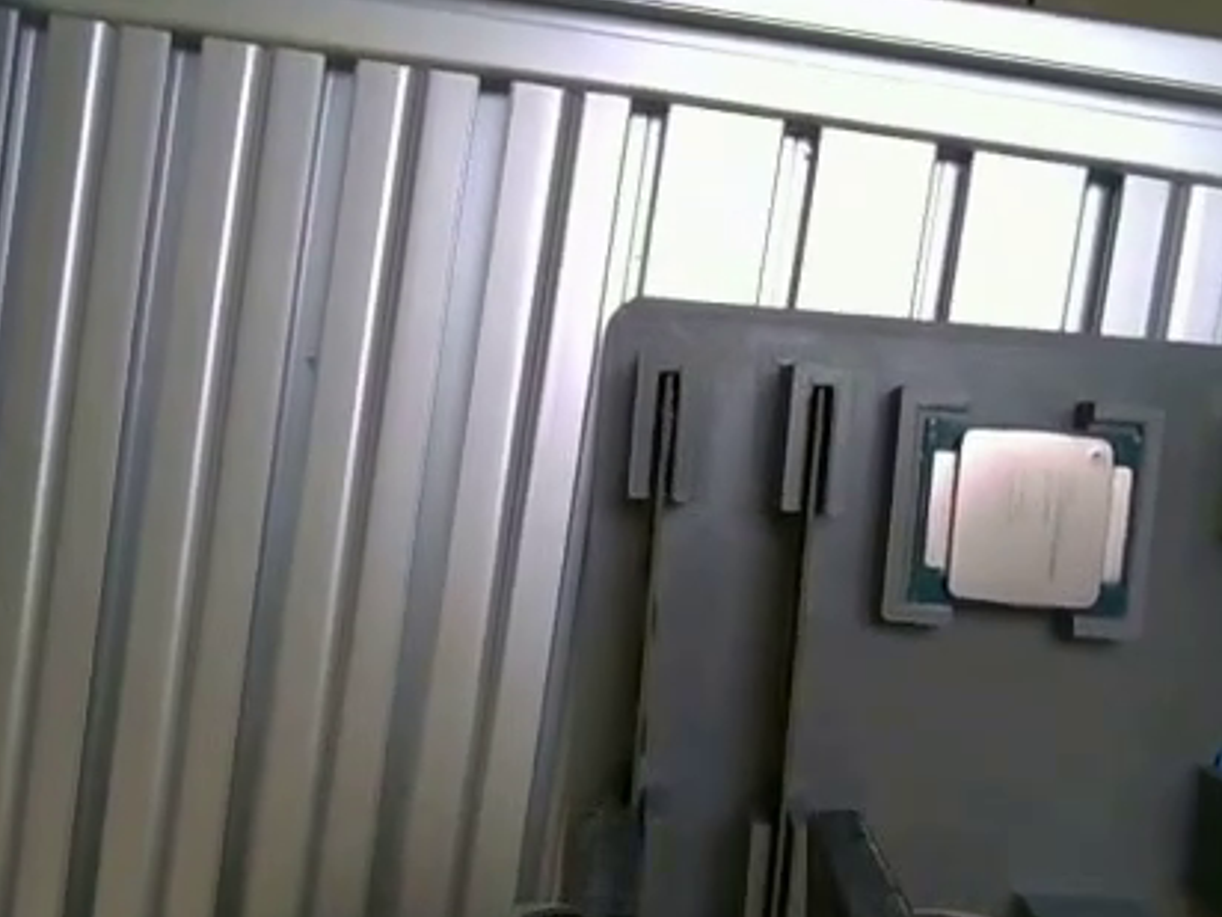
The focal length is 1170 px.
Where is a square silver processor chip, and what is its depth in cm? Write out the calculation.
Position in the image: (1033, 494)
Endpoints: (1022, 603), (1035, 431)
Span in the image = sqrt((1035 - 1022)^2 + (603 - 431)^2) = 172 px
Physical span: about 4.2 cm
Distance = focal length * physical span / span in the image = 1170 * 4.2 / 172 = 28.6 cm
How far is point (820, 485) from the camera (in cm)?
27.7
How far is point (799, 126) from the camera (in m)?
0.302
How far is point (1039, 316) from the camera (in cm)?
30.0
